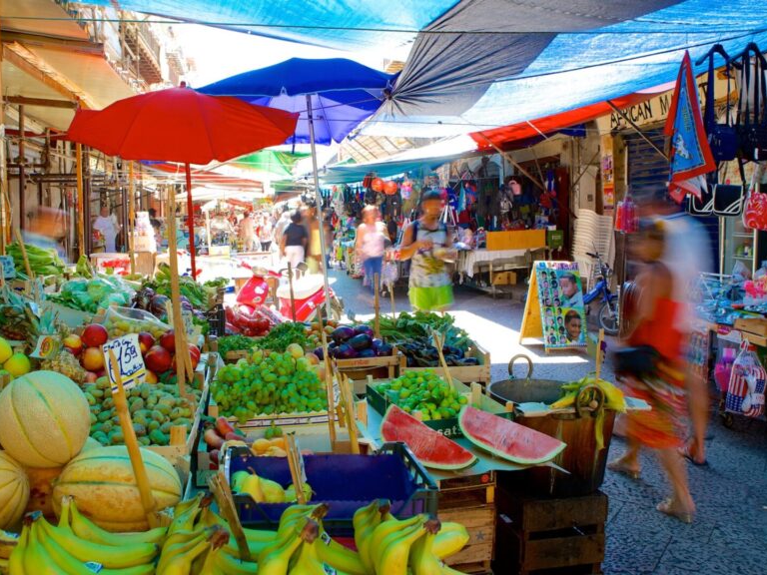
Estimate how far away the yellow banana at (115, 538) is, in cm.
190.5
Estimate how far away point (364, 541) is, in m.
1.861
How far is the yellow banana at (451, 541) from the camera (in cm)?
193.1
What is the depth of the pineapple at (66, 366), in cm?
343.0
